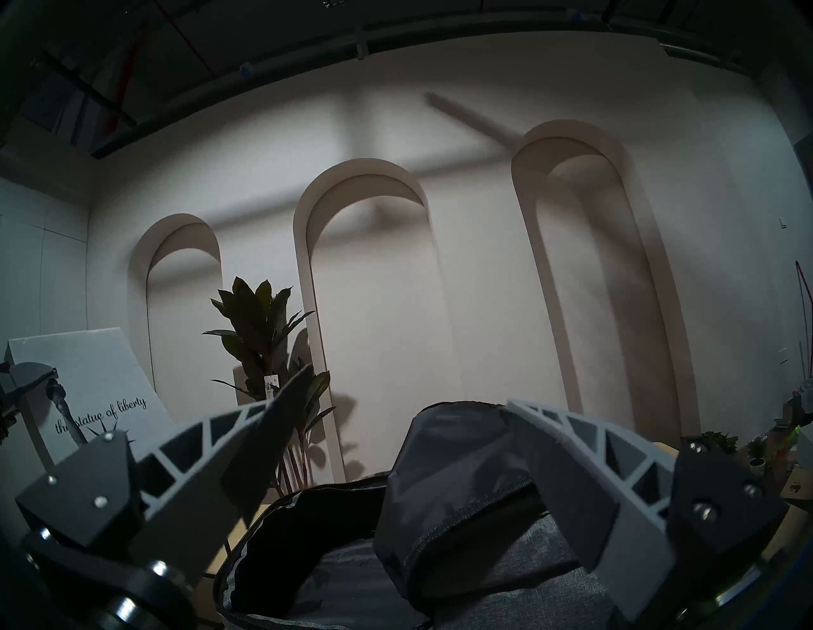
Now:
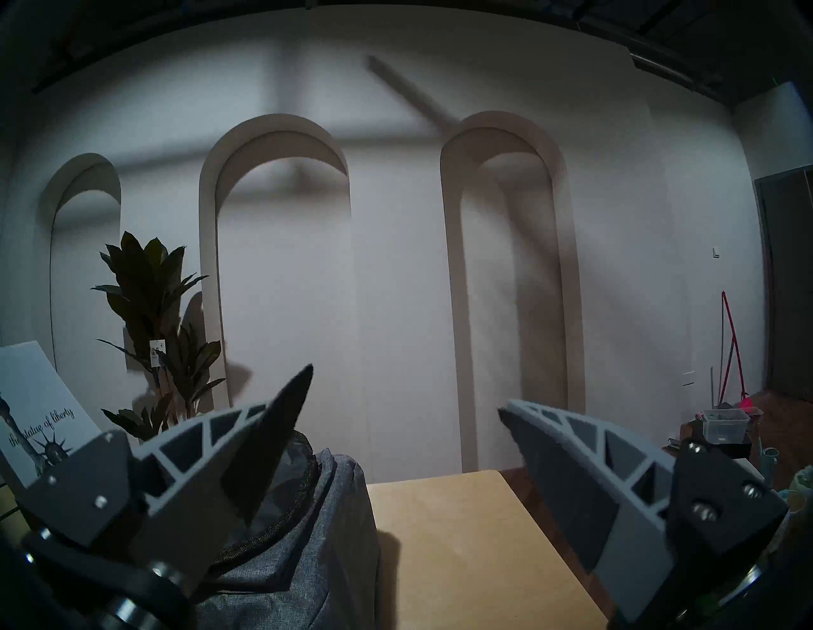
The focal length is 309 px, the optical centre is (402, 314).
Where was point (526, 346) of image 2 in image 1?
[627, 346]
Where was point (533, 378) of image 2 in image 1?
[639, 379]
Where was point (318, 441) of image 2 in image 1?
hidden
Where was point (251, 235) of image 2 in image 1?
[343, 272]
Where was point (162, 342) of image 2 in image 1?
[275, 377]
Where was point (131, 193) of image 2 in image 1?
[228, 245]
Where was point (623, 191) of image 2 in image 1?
[691, 175]
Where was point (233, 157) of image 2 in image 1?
[318, 205]
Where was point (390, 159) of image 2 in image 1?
[464, 182]
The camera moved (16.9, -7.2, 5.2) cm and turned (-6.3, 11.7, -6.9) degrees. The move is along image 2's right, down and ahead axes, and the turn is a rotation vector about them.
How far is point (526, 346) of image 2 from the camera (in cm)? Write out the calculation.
Match in image 1: (627, 346)
Lens distortion: too large to triangulate
Estimated depth ≈ 189.3 cm
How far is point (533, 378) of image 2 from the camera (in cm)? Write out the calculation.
Match in image 1: (639, 379)
Lens distortion: too large to triangulate
Estimated depth ≈ 190.0 cm
